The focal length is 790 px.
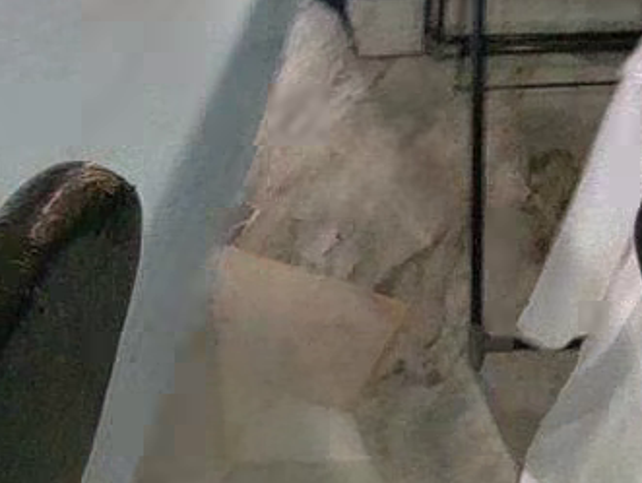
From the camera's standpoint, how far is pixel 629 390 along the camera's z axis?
2.304ft

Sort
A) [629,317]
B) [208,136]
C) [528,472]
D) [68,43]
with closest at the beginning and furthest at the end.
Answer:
[208,136] → [68,43] → [629,317] → [528,472]

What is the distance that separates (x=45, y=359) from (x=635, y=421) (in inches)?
28.66

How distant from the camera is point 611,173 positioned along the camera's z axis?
0.59 m

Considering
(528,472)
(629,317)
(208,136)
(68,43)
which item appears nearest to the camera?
(208,136)

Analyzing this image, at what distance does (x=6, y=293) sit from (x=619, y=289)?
64.9 cm

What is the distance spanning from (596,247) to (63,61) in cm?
47.4

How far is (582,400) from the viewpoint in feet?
2.54

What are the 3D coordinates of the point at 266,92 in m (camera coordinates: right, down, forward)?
(-0.022, -0.060, 0.312)

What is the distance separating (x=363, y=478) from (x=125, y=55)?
2.586 feet

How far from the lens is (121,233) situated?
3.80 inches

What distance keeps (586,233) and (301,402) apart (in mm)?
543

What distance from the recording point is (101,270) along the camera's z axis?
0.295 feet

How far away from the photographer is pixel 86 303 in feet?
0.28

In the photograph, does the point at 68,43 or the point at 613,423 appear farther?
the point at 613,423

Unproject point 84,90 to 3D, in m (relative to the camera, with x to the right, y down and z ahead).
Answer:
(-0.081, -0.052, 0.269)

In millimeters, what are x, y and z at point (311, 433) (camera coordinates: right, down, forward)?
(-12, 243, 1031)

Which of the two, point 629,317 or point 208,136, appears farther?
point 629,317

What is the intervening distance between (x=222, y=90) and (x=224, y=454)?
82.1 centimetres

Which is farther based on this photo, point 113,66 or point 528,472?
point 528,472

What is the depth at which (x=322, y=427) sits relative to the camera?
40.85 inches

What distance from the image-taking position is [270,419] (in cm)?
105.0

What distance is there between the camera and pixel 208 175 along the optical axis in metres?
0.25
